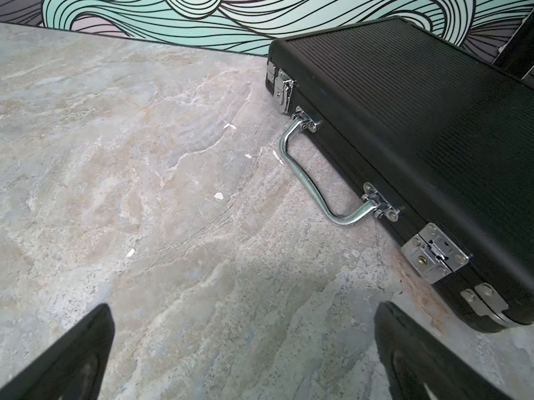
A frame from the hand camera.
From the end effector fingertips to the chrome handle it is 156 mm.
